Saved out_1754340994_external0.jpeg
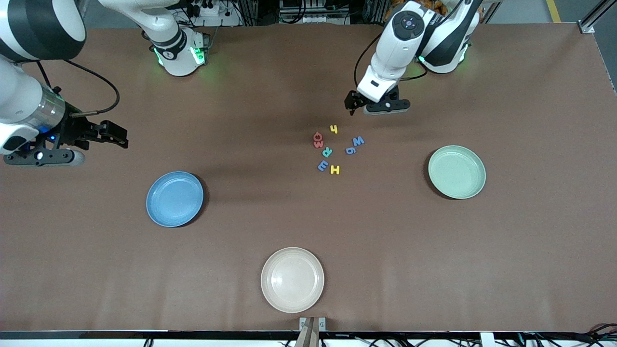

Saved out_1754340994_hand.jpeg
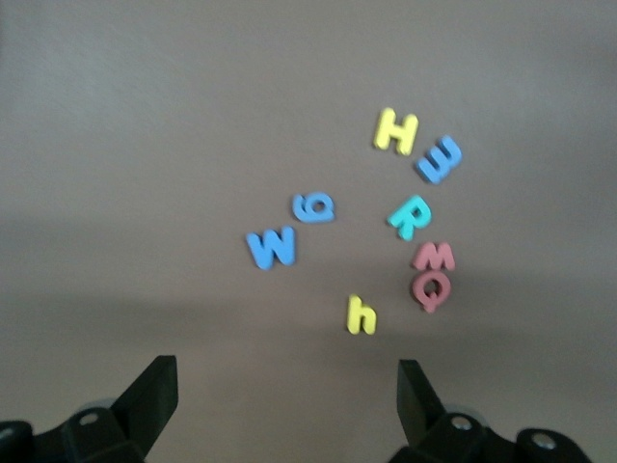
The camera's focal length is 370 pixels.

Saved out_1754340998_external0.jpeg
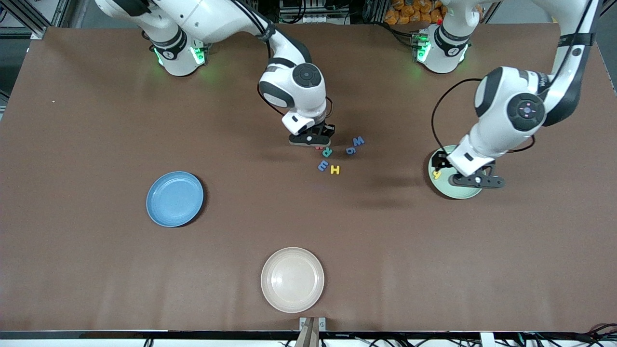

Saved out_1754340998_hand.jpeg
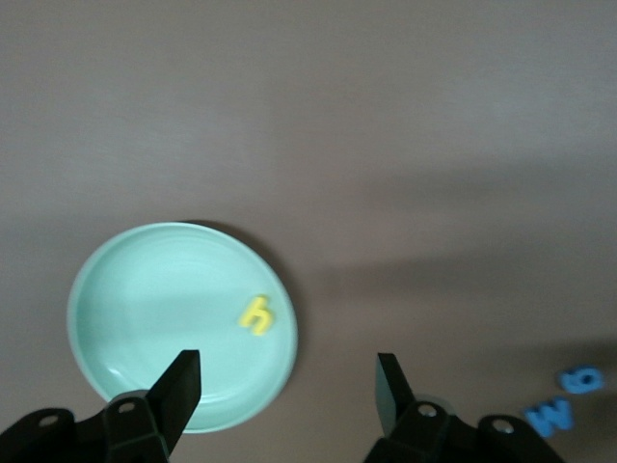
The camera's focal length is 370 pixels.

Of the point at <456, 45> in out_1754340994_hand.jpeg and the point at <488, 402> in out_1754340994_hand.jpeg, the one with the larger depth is the point at <488, 402> in out_1754340994_hand.jpeg.
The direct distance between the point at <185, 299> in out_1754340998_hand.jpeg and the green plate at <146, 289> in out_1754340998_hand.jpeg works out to 0.04 m.
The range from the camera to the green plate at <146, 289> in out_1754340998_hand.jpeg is 0.34 m.
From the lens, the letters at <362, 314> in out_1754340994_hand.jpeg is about 0.33 m away.
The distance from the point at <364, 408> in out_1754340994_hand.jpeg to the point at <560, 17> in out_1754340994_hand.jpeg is 0.39 m.
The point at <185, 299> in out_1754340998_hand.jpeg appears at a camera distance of 0.35 m.
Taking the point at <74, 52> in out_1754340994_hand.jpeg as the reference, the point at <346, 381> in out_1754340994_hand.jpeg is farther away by 0.07 m.
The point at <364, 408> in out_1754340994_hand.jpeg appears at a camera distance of 0.35 m.
